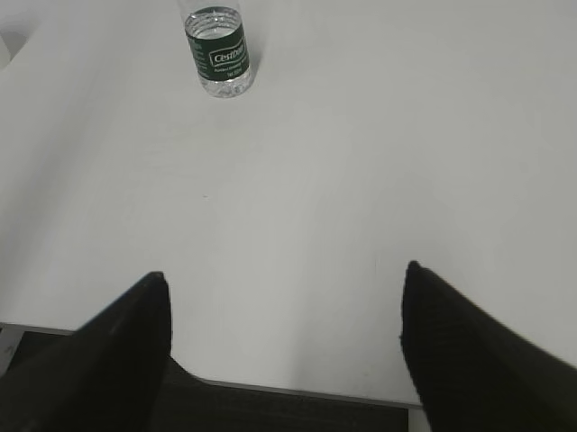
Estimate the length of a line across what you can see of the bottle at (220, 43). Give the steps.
Actual size ≈ 5.9 cm
Opposite edges: (191, 52), (245, 37)
Apparent size = √((245 − 191)² + (52 − 37)²) = 56 px
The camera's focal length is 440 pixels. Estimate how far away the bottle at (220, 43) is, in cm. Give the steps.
Depth = focal length × actual size / apparent size = 440 × 5.9 / 56 = 46.4 cm
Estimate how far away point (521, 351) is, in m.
0.078
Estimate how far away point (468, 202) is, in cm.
39.4
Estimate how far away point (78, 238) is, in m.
0.400
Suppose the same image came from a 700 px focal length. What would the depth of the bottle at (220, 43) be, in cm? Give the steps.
Depth = focal length × actual size / apparent size = 700 × 5.9 / 56 = 73.8 cm
